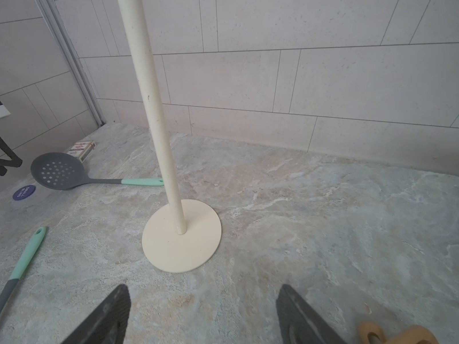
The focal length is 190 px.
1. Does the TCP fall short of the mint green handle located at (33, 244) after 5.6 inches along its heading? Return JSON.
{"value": true}
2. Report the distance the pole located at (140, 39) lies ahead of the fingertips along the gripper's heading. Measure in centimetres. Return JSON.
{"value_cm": 13.5}
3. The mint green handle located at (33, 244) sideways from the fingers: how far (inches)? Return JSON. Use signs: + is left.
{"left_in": 12.5}
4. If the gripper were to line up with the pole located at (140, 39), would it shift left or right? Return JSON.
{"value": "left"}
